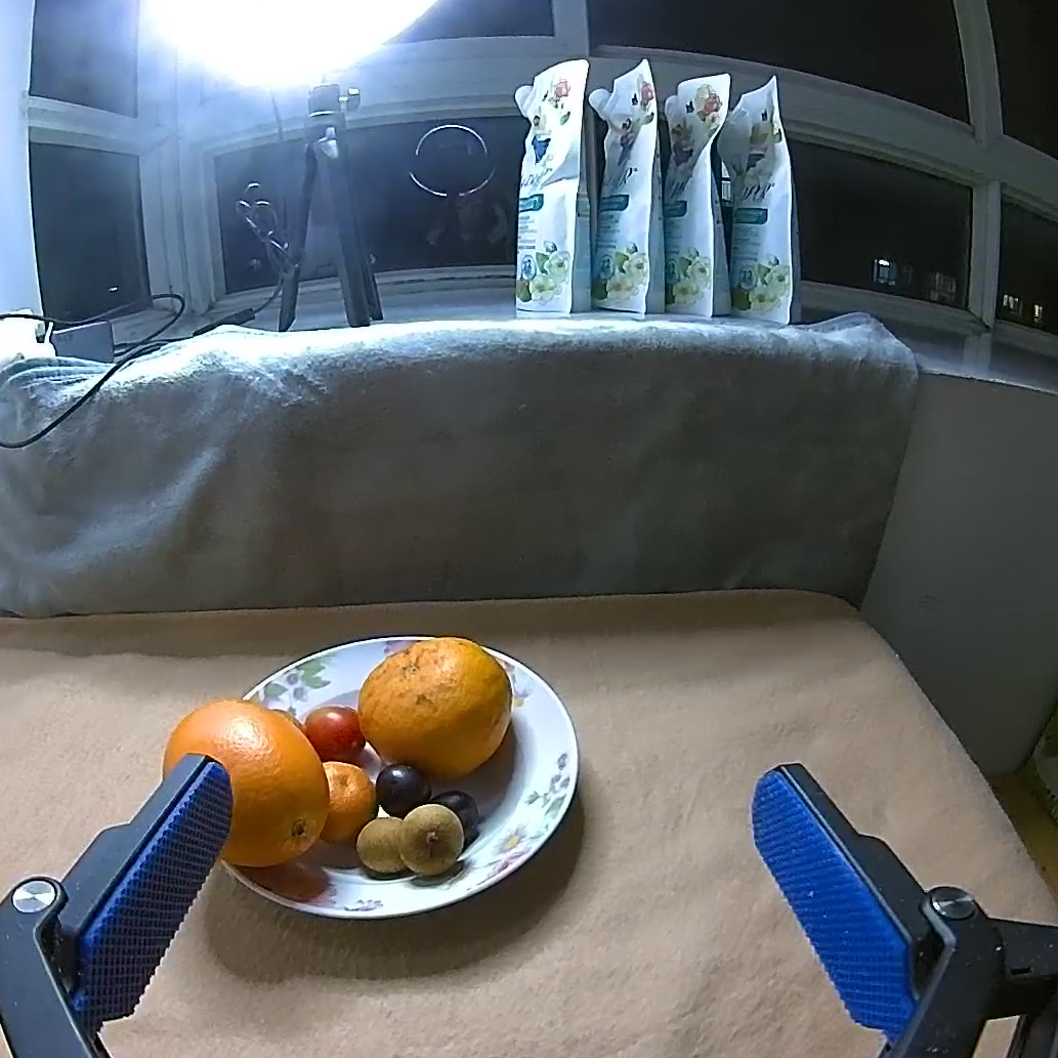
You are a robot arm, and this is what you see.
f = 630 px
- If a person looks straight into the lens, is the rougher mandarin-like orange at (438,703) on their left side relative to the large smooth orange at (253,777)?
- yes
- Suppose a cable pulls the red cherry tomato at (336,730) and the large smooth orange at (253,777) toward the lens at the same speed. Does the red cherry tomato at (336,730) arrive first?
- no
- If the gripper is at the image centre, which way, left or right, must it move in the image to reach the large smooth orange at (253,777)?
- left
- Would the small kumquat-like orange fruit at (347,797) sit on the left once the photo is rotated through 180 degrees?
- no
